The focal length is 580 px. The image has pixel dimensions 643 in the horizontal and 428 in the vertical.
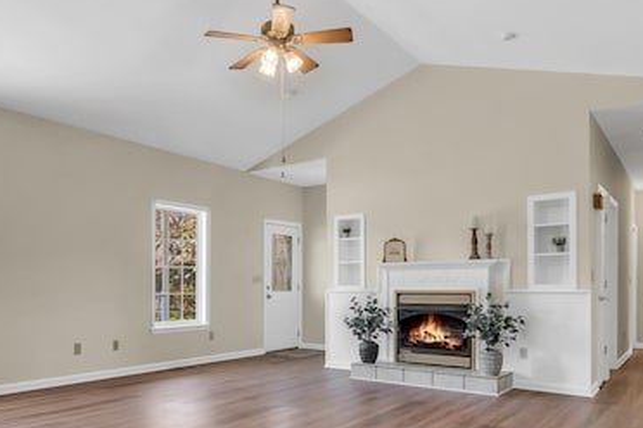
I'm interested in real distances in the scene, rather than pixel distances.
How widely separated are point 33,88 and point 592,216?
5.31 meters

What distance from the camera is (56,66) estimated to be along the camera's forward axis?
4.74 meters

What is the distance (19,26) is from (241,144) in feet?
11.3

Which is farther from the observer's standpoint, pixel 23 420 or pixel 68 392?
pixel 68 392

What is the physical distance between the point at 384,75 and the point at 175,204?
2.86m

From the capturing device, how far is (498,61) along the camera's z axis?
6.02 m

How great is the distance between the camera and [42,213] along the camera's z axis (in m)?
5.46

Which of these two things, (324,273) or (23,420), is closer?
(23,420)

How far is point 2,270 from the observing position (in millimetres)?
5037

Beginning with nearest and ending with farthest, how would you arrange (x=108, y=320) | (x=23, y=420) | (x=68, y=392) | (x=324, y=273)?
(x=23, y=420) → (x=68, y=392) → (x=108, y=320) → (x=324, y=273)

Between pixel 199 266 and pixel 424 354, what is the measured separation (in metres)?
3.02

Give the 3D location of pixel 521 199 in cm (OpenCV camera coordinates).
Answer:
(194, -12, 611)

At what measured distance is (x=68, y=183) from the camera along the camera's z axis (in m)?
5.75

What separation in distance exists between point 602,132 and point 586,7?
2487mm

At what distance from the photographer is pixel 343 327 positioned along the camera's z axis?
6956mm

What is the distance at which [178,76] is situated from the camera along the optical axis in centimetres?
548

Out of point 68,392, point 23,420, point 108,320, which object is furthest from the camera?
point 108,320

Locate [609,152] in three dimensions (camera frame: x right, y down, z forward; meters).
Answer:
(3.18, -0.65, 7.12)

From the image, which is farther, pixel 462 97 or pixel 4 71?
pixel 462 97

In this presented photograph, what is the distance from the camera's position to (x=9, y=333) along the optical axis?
5038 mm

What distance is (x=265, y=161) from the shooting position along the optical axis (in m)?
8.00

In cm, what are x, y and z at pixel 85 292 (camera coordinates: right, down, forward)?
(-251, 83, 579)

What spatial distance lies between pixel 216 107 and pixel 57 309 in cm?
273
